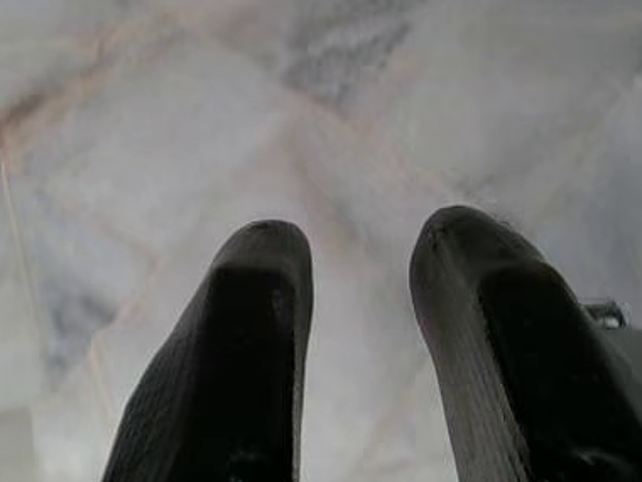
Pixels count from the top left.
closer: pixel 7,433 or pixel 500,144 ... pixel 500,144
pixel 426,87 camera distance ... 67.6 cm
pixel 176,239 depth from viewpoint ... 72.5 cm
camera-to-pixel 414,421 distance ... 67.2 cm
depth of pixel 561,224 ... 65.5 cm
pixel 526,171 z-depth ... 66.0 cm
